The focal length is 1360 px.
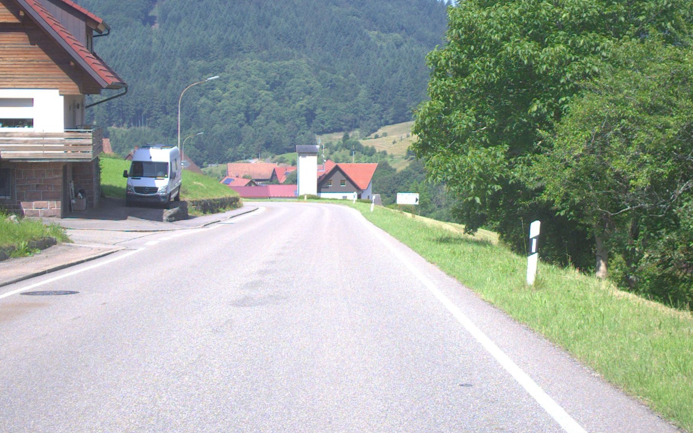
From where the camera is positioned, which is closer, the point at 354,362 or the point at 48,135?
the point at 354,362

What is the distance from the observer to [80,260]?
26.5m

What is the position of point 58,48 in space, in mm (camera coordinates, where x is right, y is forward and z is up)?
(-11041, 51964, 6408)

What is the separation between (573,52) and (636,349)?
19.4 m

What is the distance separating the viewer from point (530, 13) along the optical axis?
103 feet

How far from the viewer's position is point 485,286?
19983 millimetres

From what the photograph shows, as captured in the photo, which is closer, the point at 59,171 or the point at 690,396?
the point at 690,396

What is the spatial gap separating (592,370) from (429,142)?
2230 cm

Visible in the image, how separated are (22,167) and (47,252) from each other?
81.1 feet

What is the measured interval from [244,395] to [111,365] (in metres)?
2.12

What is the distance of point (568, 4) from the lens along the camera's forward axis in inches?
1324

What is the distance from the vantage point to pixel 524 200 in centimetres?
3646

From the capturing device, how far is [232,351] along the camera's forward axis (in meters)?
12.4

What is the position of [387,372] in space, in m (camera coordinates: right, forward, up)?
(0.34, 11.10, -1.26)

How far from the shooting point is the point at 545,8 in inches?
1256

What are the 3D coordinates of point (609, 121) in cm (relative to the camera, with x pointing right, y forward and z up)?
(511, 2635, 182)

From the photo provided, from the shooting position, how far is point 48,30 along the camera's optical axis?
170ft

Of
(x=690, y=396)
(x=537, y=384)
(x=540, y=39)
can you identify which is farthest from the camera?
(x=540, y=39)

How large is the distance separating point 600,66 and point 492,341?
18290mm

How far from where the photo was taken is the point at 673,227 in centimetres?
2739

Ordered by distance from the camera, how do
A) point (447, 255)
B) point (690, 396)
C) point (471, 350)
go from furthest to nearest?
point (447, 255) → point (471, 350) → point (690, 396)

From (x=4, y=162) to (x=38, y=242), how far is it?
80.3 feet

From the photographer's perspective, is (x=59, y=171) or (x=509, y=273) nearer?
(x=509, y=273)
